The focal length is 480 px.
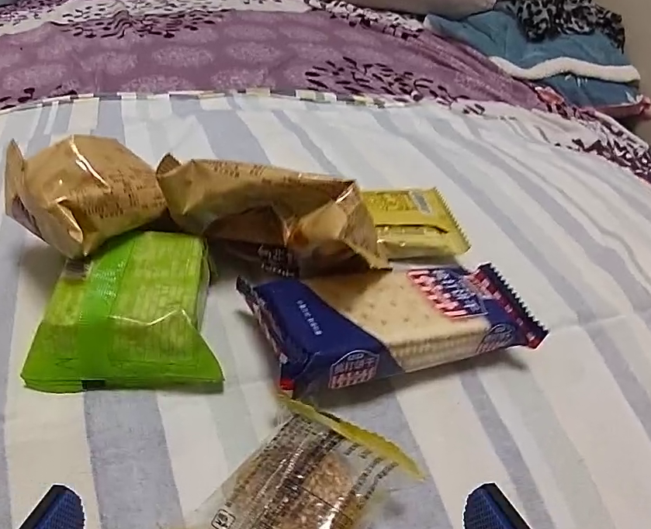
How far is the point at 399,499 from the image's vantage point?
0.484 feet

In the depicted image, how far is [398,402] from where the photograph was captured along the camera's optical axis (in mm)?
179

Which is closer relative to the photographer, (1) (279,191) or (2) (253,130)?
(1) (279,191)

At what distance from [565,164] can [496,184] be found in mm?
166

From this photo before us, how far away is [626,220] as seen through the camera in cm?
37.0

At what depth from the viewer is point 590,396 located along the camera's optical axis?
0.200 meters

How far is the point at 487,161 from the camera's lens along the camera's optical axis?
39.2 centimetres

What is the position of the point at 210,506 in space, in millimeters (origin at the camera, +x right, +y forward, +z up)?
(-34, 127, -72)

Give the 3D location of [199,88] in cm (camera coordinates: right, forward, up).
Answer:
(-15.5, 58.3, 23.7)

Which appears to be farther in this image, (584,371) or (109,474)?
(584,371)

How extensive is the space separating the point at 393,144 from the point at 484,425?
0.256 metres

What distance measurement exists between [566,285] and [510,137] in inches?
11.03

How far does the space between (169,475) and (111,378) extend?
0.138 ft

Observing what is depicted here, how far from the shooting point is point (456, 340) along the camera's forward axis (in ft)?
0.592

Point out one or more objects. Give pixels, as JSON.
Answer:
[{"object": "clear snack packet", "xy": [293, 522]}]

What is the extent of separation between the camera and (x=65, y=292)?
0.517 feet

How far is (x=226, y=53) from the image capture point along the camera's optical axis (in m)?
0.707

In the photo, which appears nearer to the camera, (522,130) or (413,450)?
(413,450)
